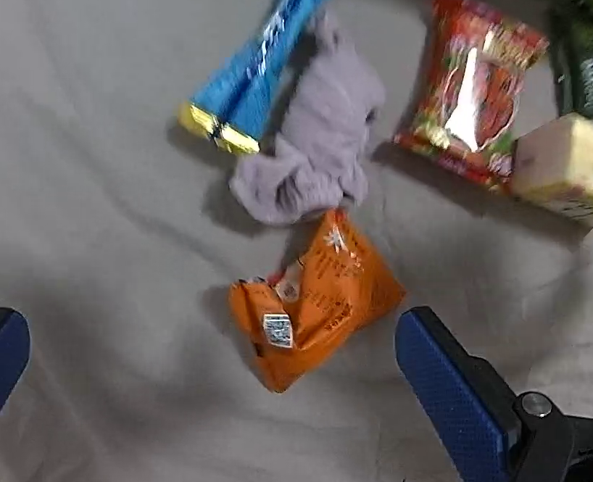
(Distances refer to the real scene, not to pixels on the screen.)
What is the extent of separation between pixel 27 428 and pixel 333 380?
0.584 ft

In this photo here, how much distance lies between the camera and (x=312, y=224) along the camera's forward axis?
8.50 inches

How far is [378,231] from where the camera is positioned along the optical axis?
0.718 feet

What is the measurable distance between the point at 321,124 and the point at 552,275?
0.538 ft

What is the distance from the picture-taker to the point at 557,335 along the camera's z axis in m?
0.24

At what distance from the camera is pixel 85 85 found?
7.73 inches

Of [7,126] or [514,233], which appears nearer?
[7,126]

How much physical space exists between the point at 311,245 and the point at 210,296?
54mm

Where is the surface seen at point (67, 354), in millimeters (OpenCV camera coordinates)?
(-116, 63, 205)

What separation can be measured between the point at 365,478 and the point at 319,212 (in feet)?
0.51

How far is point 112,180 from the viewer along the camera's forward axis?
0.20 metres

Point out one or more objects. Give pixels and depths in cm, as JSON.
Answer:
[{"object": "orange pouch", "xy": [313, 303], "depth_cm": 21.2}, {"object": "crumpled lilac cloth", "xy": [317, 136], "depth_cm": 21.0}, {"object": "yellow tissue pack", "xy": [583, 172], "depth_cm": 18.4}, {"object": "red snack bag", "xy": [472, 89], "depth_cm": 21.3}, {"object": "long blue packet", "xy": [272, 34], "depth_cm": 20.1}]

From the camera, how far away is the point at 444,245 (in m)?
0.22

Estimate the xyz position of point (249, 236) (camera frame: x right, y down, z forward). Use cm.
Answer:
(-2.3, -0.2, 21.2)

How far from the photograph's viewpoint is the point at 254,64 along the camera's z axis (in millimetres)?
202

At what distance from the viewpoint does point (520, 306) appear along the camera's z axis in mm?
232
